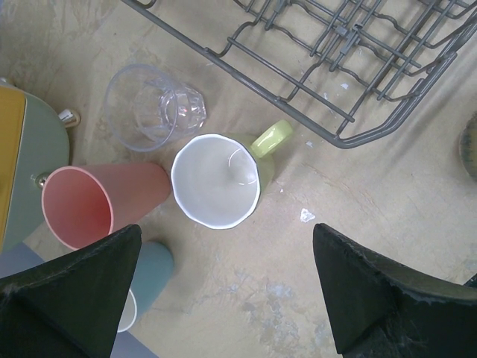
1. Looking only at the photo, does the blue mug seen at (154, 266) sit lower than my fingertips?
yes
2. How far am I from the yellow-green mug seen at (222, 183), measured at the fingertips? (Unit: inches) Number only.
7.5
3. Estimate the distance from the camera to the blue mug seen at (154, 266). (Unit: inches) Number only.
14.3
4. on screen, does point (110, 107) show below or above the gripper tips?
above
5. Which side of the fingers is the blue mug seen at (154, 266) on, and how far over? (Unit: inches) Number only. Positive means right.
-4.0
